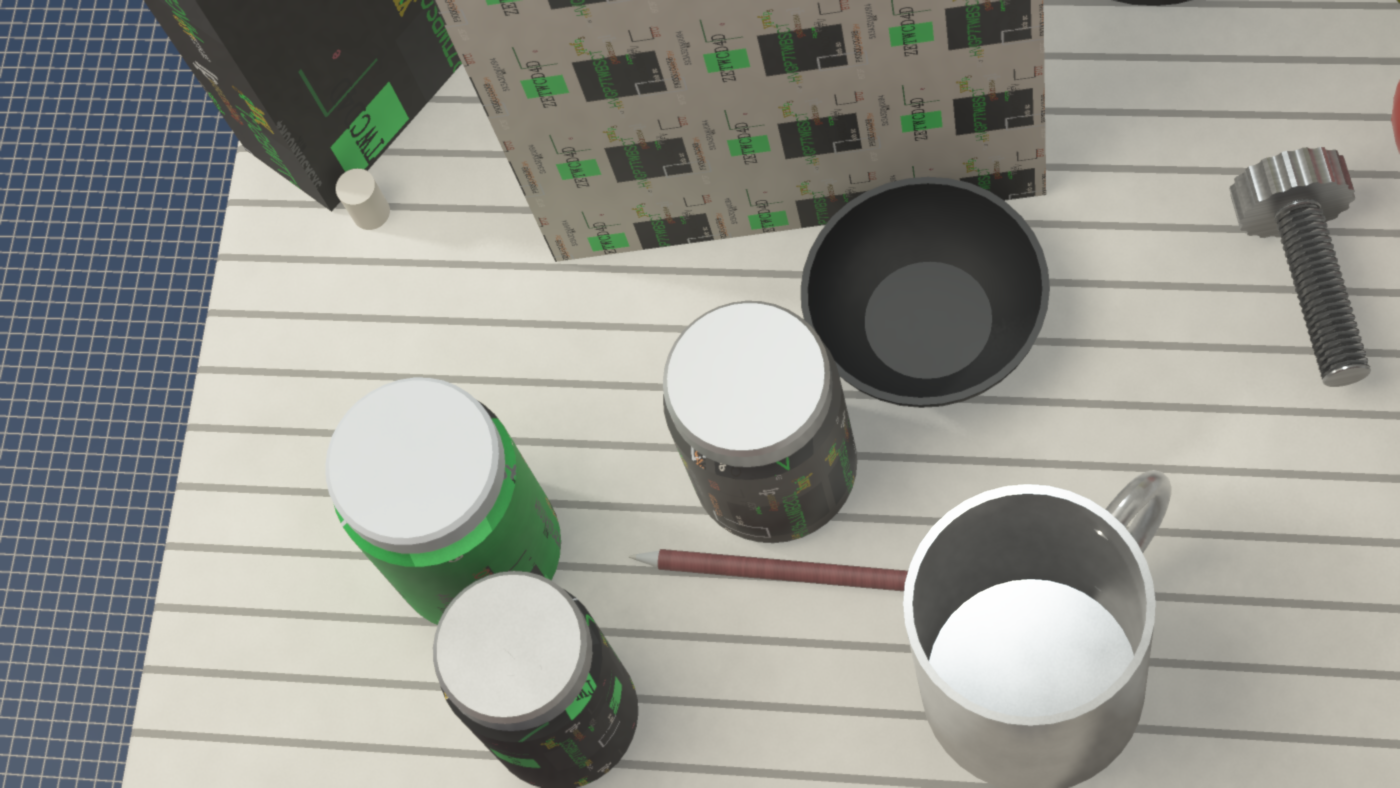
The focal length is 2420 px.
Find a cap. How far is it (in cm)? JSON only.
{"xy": [363, 199], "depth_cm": 104.8}
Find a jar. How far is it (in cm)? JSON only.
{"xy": [437, 493], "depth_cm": 89.6}
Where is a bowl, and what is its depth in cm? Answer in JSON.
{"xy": [926, 291], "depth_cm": 102.0}
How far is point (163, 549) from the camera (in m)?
1.97
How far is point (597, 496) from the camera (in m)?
1.01
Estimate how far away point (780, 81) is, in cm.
92.2
